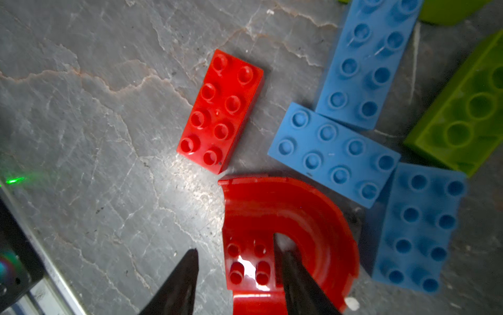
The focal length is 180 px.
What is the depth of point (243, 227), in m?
0.110
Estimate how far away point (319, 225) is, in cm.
10.9
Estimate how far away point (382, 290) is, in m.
0.116
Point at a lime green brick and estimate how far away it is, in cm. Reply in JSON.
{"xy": [441, 130], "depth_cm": 9.3}
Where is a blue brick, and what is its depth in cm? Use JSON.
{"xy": [315, 146], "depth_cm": 9.8}
